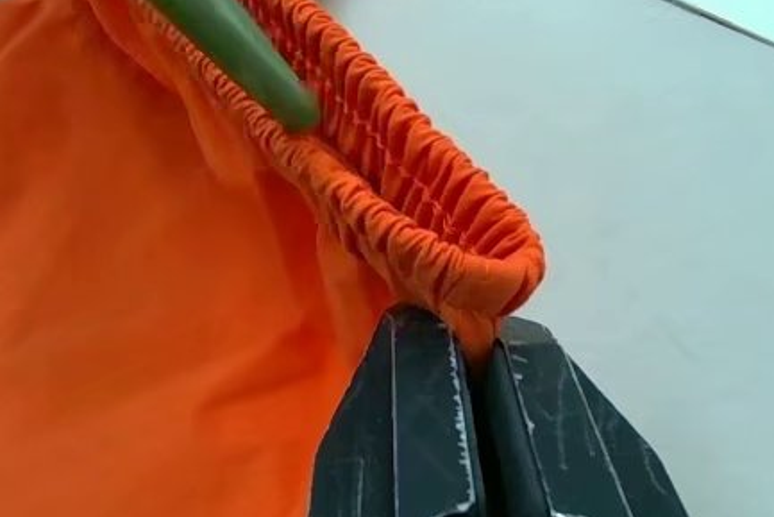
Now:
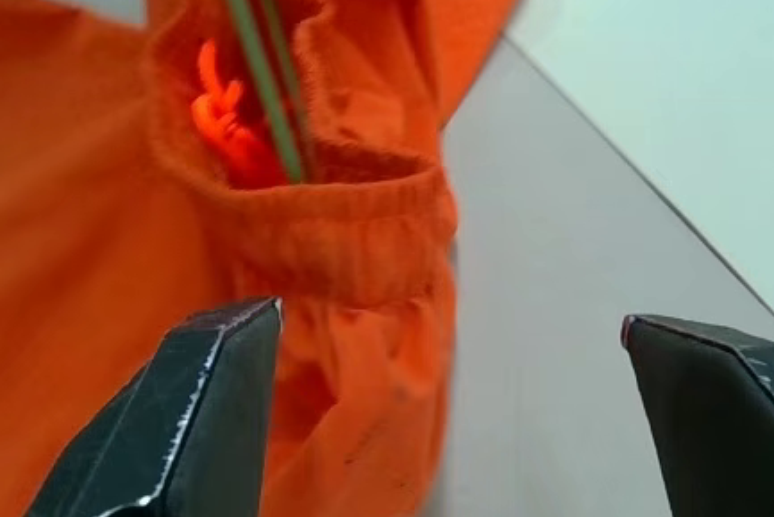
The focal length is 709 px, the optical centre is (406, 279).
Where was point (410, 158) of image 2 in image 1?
moved
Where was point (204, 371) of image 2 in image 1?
on the gripper
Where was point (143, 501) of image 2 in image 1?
on the gripper
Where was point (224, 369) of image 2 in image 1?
on the gripper
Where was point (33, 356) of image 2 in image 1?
out of view
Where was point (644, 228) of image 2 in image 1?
out of view
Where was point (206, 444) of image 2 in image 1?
on the gripper
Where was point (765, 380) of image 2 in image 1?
on the gripper
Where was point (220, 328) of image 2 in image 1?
on the gripper
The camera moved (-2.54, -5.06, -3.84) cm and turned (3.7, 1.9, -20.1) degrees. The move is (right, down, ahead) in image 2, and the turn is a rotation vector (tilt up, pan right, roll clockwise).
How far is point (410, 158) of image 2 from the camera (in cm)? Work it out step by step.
In image 1: it moved, so can't triangulate
Estimated depth: about 19.0 cm
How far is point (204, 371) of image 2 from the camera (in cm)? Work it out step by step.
In image 1: it moves with the camera, so can't triangulate
Estimated depth: about 7.0 cm
